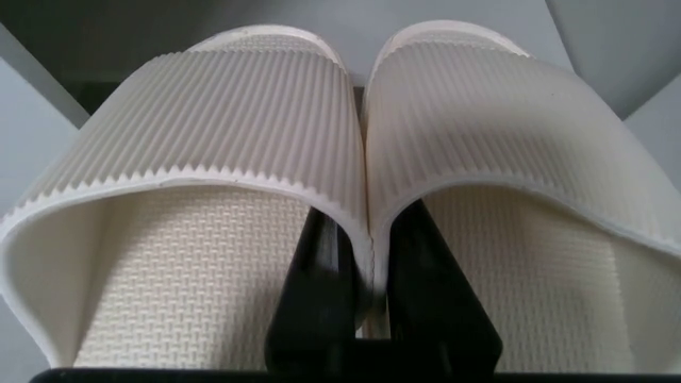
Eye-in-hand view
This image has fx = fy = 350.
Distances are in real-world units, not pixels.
Query: Next, the distance between the spot at x=130, y=46 and the spot at x=121, y=28.
Result: 1.9cm.
Query: What's the depth to the spot at x=102, y=27?
Result: 25.5cm.
Query: I want the depth gap: how far behind the spot at x=56, y=312 is the spot at x=130, y=46?
Result: 14.4cm.
Query: From the camera, how far is the spot at x=47, y=93?
Result: 14.4cm.
Query: I'd like the distance from the camera to the spot at x=31, y=71.
Result: 13.8cm.
Query: I need to know which is nearer the camera, the spot at x=121, y=28 or the spot at x=40, y=96.
Result: The spot at x=40, y=96.
